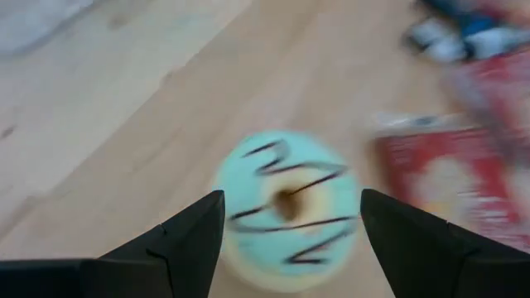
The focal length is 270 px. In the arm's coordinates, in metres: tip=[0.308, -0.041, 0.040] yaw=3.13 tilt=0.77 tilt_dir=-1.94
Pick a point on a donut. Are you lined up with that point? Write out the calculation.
Donut: at (286, 180)
Going straight down, the gripper lands at: (270, 208)
Error right in the picture ≈ 0.009 m
Error up in the picture ≈ 0.015 m
Picture right, in the arm's axes = (cos(yaw), sin(yaw)) = (cos(3.13), sin(3.13)) = (-1.000, 0.012)
Picture up, in the arm's axes = (-sin(yaw), cos(yaw)) = (-0.012, -1.000)
Move = error right × picture right + error up × picture up = 0.009 × (-1.000, 0.012) + 0.015 × (-0.012, -1.000) = (-0.009, -0.015) m
New position = tip + move = (0.308, -0.041) + (-0.009, -0.015) = (0.299, -0.056) m
Length of the move = √((-0.009)² + (-0.015)²) = 0.017 m
Lined up (within 0.02 m)? 0.017 < 0.02, so yes
